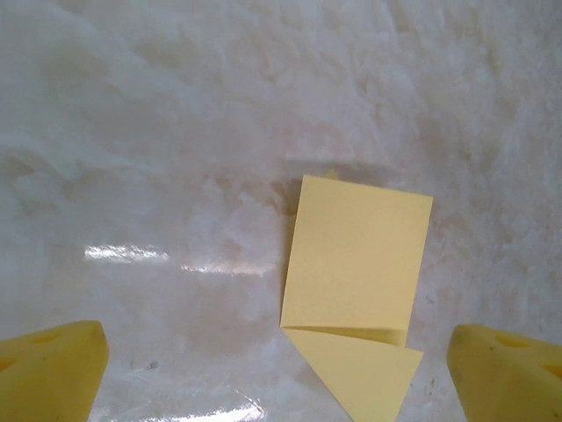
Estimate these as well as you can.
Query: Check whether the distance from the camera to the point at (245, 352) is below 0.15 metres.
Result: no
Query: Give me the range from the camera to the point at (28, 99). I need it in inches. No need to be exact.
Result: approximately 6 inches
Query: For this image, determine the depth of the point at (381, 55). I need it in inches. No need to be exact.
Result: approximately 11 inches
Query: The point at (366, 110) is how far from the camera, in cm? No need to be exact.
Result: approximately 27 centimetres
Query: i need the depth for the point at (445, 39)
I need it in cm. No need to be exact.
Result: approximately 33 centimetres
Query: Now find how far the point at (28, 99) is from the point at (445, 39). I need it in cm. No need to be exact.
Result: approximately 35 centimetres
